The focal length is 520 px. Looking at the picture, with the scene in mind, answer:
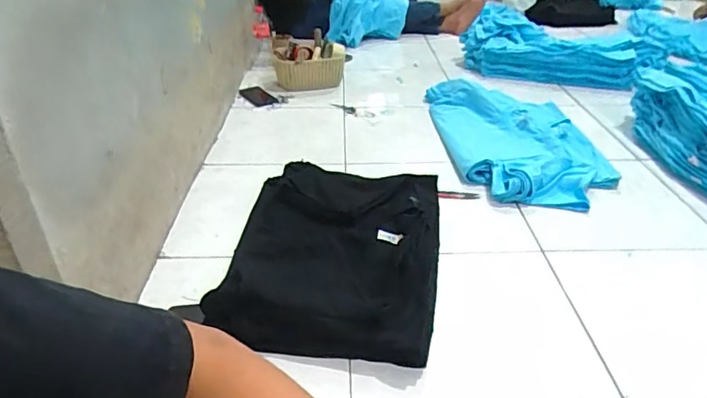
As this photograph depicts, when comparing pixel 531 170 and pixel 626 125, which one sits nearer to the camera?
pixel 531 170

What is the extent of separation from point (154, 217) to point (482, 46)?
1.389m

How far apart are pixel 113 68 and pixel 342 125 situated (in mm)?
759

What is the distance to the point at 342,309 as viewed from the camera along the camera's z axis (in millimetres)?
828

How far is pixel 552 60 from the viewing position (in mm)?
1820

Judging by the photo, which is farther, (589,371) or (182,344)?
(589,371)

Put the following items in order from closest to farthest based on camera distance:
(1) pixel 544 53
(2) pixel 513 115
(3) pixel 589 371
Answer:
(3) pixel 589 371, (2) pixel 513 115, (1) pixel 544 53

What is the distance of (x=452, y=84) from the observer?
163.4 cm

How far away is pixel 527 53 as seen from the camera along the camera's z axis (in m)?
1.869

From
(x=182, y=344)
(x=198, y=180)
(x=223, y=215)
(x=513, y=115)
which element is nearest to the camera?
(x=182, y=344)

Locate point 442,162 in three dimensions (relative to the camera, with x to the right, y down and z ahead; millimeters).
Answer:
(231, -94, 1350)

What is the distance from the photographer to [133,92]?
92.8 cm

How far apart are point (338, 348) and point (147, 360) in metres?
0.524

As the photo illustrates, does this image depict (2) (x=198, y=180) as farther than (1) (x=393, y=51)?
No

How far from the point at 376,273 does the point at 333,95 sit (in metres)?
1.020

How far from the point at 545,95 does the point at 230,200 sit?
1122 mm

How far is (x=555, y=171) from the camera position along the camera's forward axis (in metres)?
1.230

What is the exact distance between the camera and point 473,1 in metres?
2.412

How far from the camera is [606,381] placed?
77.9 cm

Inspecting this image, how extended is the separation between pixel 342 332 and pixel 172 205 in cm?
54.1

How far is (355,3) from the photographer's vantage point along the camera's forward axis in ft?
7.286

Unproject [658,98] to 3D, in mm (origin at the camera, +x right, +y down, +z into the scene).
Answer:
(785, -259, 1331)

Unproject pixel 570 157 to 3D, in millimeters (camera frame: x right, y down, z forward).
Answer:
(539, -104, 1286)
